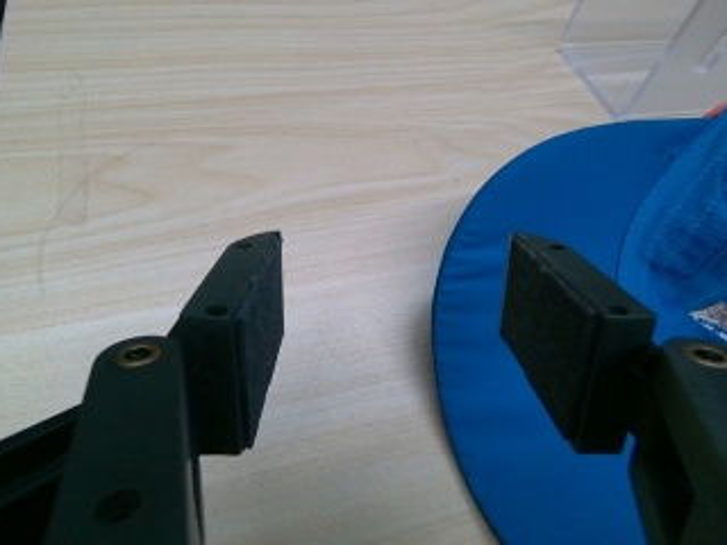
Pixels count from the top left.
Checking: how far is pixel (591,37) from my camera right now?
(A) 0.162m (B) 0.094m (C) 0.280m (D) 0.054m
(C)
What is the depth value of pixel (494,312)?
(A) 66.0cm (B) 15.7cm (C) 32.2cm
(B)
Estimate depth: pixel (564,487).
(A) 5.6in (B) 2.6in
(A)
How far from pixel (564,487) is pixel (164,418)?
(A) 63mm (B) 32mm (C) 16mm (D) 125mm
(D)
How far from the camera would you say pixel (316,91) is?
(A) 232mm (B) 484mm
(A)
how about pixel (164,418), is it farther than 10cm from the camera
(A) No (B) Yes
(A)
